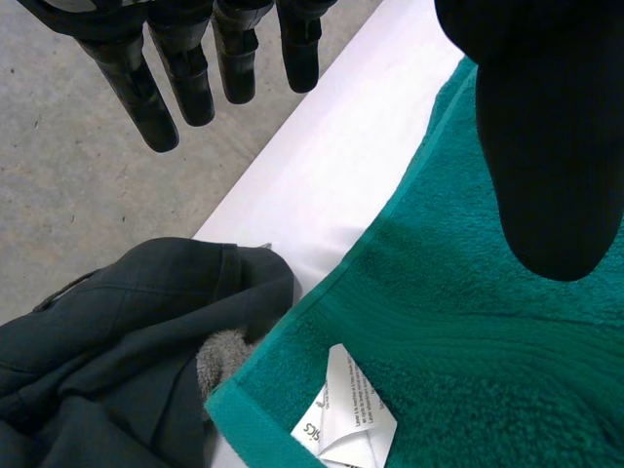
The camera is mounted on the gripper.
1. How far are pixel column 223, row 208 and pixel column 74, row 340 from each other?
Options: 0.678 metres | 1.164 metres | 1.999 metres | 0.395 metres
0.395 metres
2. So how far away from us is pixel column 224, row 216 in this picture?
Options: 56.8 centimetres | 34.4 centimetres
56.8 centimetres
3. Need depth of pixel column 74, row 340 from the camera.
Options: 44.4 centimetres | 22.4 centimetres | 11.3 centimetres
22.4 centimetres
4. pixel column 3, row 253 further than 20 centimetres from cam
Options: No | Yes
Yes
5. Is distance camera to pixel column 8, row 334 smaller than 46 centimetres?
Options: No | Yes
Yes
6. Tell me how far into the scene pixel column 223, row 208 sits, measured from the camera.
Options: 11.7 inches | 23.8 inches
23.8 inches
